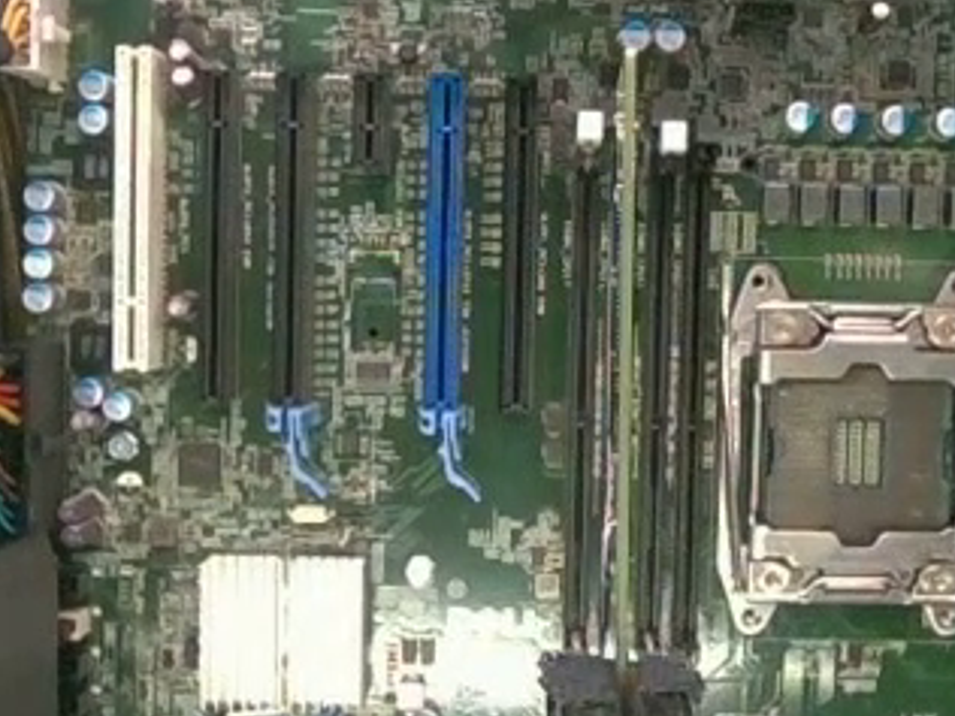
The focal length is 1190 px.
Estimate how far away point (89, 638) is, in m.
0.332
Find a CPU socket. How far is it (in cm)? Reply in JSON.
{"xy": [856, 415], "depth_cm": 33.3}
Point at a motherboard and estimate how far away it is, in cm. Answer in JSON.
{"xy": [527, 294], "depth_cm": 33.0}
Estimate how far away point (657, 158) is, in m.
0.326
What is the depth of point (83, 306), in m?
0.327
